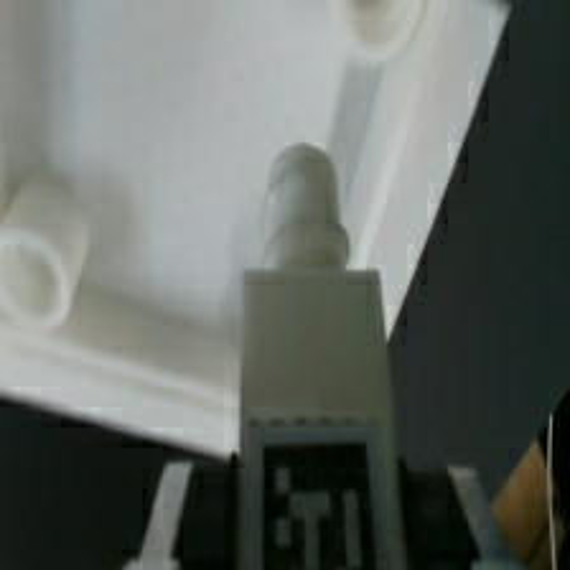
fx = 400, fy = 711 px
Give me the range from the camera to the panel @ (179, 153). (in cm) 18.1cm
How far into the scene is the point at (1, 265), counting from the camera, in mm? 175mm
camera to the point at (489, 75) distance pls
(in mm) 177mm
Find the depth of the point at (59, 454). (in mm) 257mm
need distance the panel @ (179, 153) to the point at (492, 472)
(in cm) 24.7cm
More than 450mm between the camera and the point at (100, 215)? nope
